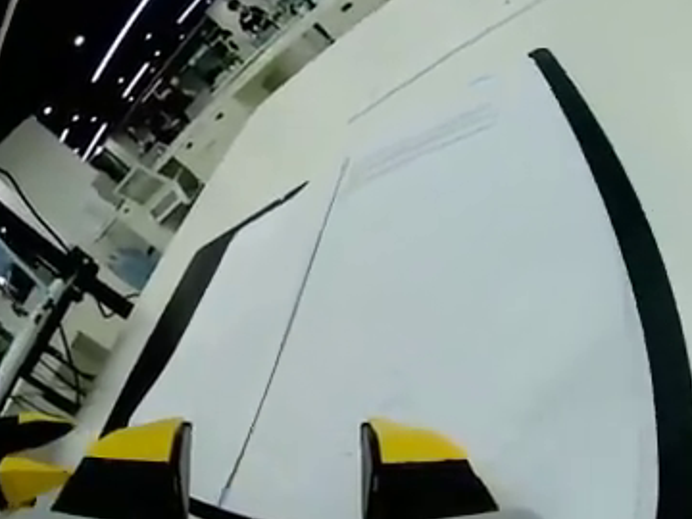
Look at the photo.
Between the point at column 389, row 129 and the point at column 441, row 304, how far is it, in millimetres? 206
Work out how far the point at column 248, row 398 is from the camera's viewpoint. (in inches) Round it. 9
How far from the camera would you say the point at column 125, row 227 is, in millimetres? 3697
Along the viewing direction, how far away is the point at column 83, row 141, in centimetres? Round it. 447
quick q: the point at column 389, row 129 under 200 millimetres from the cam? no
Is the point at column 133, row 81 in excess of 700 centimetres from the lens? no
